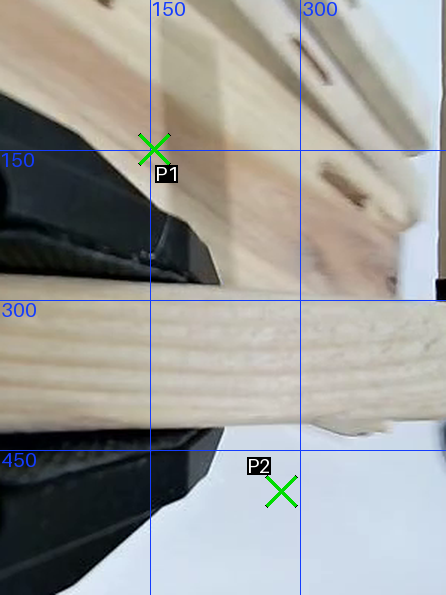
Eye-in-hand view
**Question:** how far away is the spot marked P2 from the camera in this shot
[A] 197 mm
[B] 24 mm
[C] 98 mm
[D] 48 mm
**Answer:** A

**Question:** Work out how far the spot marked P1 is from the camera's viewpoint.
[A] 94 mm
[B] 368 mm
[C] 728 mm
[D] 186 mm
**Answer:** D

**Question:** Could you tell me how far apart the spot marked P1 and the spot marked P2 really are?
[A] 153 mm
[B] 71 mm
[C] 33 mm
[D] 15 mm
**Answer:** A

